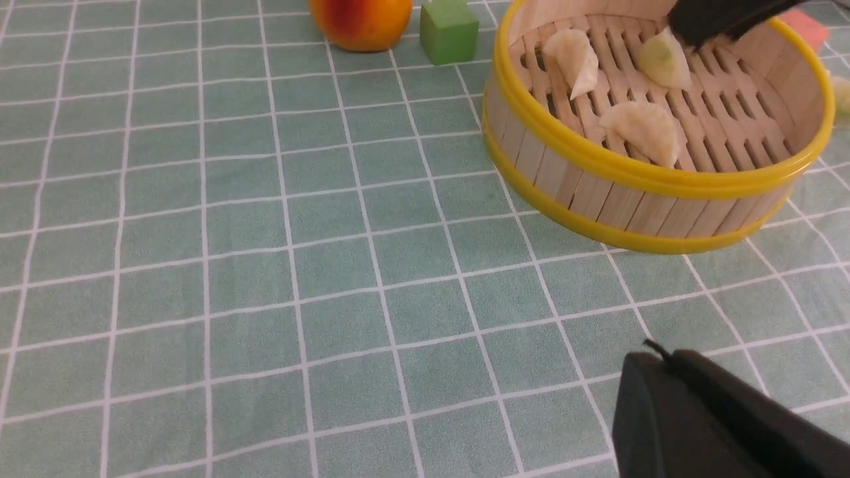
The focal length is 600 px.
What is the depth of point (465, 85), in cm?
46.1
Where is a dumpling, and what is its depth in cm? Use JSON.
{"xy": [568, 47], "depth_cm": 42.4}
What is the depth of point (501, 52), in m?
0.380
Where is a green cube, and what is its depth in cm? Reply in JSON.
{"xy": [447, 20], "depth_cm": 45.4}
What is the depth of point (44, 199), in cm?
36.9
